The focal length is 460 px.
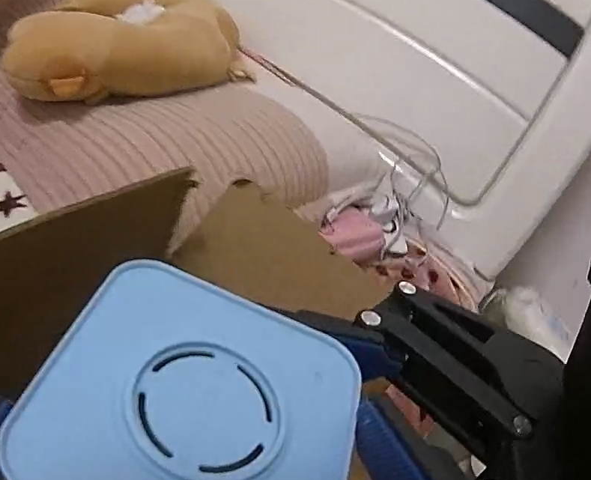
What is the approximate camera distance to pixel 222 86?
1.793 feet

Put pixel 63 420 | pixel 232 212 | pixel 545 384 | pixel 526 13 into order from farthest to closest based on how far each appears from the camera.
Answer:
pixel 526 13 → pixel 232 212 → pixel 545 384 → pixel 63 420

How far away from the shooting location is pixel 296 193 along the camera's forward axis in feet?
1.540

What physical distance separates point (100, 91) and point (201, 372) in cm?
42.2

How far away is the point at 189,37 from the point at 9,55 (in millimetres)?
218

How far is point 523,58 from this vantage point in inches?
21.04

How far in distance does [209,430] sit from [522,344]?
119mm

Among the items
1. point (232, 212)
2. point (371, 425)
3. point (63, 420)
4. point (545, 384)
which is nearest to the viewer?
point (63, 420)

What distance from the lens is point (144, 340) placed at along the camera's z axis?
0.351 ft

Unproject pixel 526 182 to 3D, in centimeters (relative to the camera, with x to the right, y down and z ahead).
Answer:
(32.2, -8.1, 57.2)

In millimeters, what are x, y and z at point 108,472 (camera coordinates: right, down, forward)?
(-36, 48, 80)

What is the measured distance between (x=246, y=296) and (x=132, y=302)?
15.3 cm

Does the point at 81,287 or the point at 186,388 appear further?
the point at 81,287

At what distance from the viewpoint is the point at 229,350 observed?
0.114 m

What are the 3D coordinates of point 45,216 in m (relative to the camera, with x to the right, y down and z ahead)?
(-0.102, -0.011, 0.170)

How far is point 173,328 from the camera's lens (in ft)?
0.371

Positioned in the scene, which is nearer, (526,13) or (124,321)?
(124,321)

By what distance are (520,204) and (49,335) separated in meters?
0.585

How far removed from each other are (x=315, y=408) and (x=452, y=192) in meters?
0.569

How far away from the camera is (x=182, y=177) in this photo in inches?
9.20

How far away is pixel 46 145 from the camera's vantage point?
0.405m

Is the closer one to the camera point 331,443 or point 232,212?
point 331,443

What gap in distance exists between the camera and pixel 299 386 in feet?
0.378
